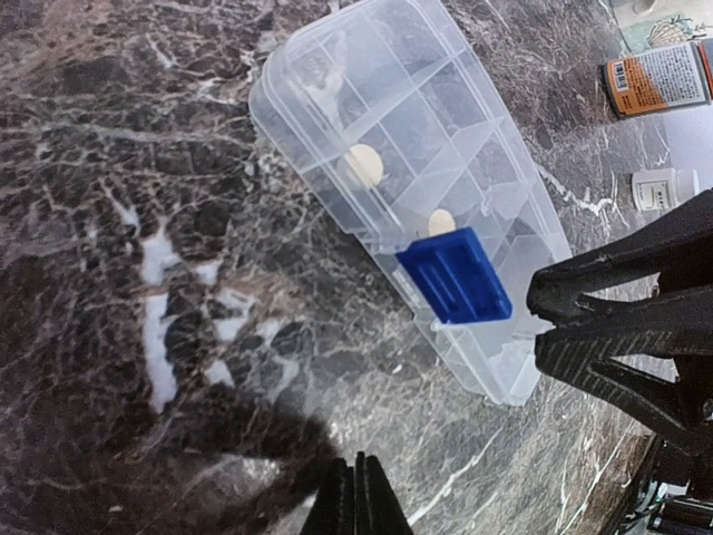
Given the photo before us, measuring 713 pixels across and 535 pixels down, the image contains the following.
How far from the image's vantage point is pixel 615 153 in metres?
0.236

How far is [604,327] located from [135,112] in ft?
0.400

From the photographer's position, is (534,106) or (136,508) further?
(534,106)

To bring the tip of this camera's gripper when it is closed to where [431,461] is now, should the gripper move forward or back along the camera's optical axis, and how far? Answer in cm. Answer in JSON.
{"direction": "forward", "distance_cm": 2.8}

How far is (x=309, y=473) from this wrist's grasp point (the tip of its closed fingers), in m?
0.013

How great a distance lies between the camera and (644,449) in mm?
352

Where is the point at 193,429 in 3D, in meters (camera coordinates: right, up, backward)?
(-0.035, -0.037, -0.078)

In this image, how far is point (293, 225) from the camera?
0.302ft

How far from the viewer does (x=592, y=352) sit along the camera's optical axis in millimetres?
83

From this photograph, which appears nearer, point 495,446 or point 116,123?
point 116,123

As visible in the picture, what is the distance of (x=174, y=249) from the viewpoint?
0.076 metres

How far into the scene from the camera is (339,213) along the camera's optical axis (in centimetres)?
9.6

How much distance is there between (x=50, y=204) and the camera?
0.061 meters

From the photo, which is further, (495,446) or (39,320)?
(495,446)

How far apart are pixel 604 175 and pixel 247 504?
0.271 meters

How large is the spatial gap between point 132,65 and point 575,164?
0.214 m

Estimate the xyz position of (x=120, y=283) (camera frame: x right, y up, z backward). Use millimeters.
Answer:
(-47, -3, -70)

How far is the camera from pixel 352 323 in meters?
0.102

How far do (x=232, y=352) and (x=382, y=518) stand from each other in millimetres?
49

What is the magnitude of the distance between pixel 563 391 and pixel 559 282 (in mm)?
110

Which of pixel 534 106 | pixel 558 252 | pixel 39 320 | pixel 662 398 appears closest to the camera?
pixel 39 320

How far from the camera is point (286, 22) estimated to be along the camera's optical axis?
0.294 ft

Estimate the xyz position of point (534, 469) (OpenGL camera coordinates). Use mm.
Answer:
(98, -105, -164)

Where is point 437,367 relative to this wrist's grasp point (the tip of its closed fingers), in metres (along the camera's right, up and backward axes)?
(0.027, 0.022, -0.027)

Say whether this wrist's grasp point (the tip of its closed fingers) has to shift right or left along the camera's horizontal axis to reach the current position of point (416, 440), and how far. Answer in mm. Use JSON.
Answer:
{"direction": "right", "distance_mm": 20}

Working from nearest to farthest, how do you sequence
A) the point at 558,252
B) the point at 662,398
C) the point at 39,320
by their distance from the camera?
the point at 39,320
the point at 662,398
the point at 558,252

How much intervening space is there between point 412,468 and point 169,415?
81 mm
